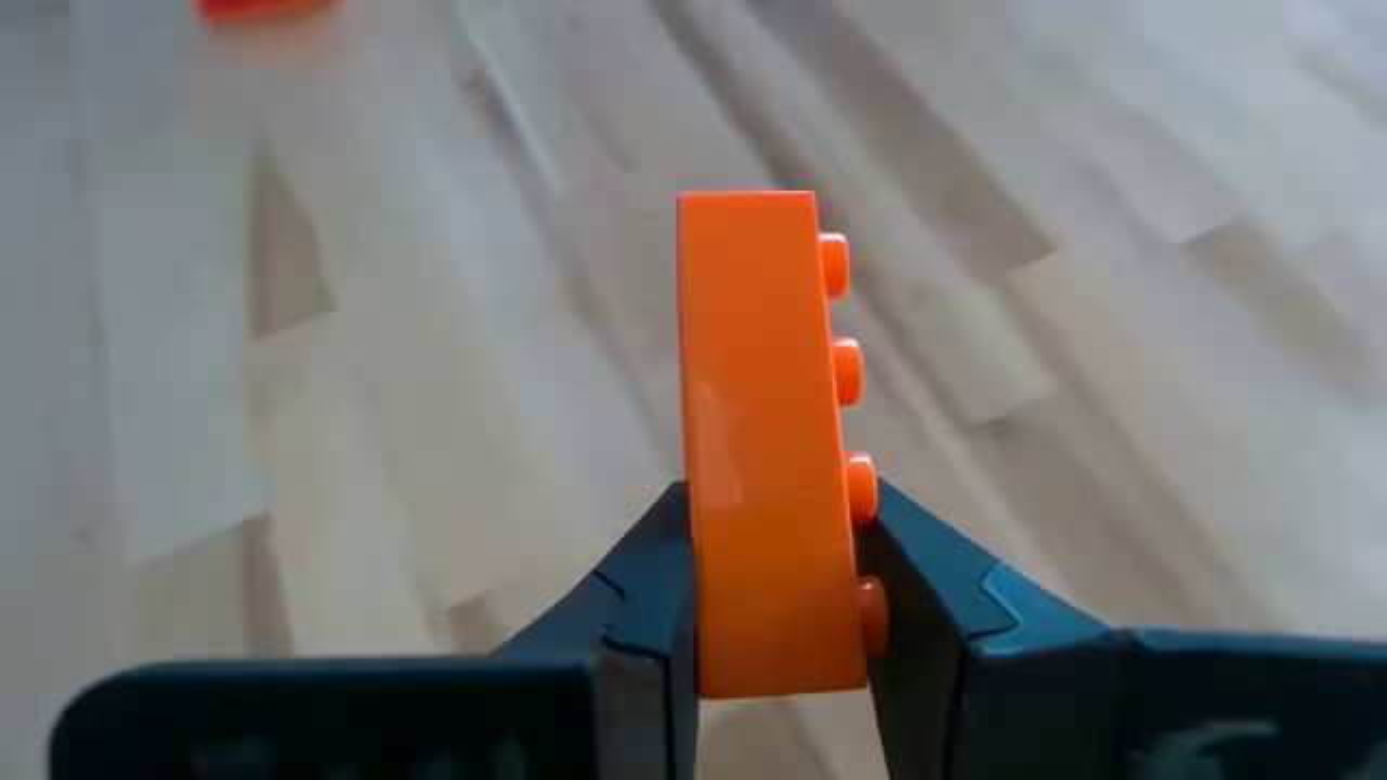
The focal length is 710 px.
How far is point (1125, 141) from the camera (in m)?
0.308
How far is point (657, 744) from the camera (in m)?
0.061
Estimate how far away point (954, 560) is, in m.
0.077
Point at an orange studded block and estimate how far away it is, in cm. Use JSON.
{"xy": [792, 618], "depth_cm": 8.4}
